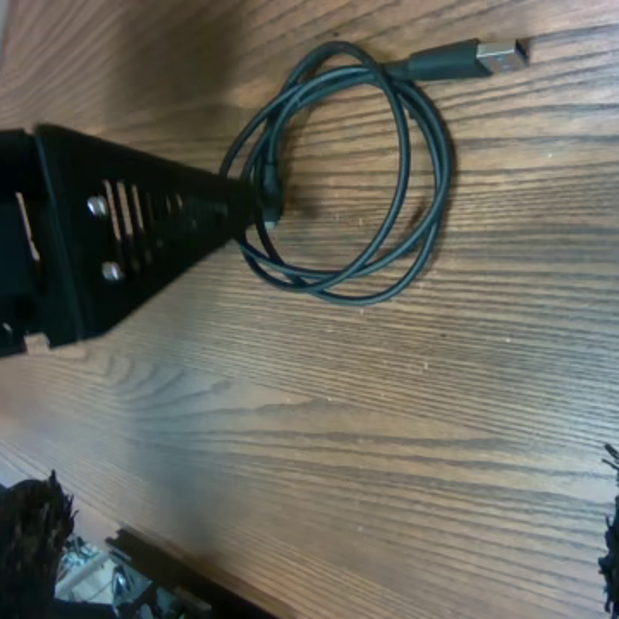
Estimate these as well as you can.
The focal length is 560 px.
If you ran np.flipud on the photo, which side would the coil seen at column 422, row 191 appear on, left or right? Right.
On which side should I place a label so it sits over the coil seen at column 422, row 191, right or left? Right.
